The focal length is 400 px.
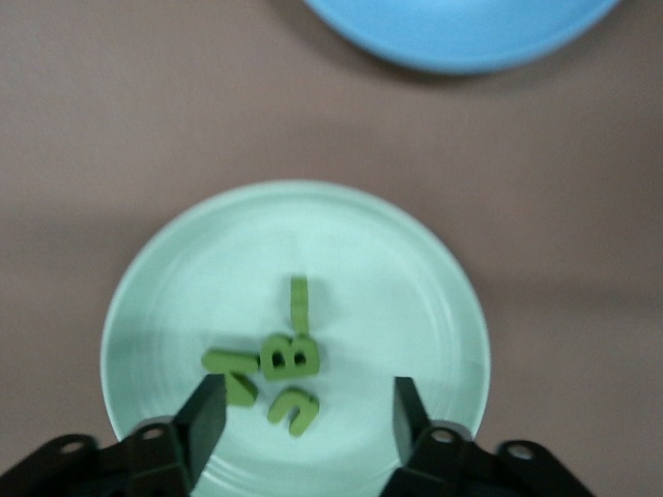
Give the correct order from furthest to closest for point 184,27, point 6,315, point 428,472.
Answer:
point 6,315 > point 184,27 > point 428,472

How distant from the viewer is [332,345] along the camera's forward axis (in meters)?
0.213

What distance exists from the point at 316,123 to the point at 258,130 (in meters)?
0.029

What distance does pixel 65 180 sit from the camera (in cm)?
20.1

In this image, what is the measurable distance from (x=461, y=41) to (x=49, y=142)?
0.205 metres

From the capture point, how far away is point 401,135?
197 mm

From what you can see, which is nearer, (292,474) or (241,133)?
(241,133)

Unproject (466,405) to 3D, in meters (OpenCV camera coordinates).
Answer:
(0.067, 0.077, 0.201)

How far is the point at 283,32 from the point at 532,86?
123mm

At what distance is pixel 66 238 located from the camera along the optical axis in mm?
205

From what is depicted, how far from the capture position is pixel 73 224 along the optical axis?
0.204 meters

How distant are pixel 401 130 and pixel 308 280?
8.8cm

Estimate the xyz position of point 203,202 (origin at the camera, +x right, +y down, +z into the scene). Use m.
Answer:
(-0.066, -0.025, 0.202)

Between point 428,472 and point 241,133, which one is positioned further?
point 241,133

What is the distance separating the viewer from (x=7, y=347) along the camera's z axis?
8.42 inches

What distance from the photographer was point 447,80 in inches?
7.65

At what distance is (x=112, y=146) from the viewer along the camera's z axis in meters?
0.198

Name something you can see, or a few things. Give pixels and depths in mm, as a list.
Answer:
- green plate (414, 280): 205 mm
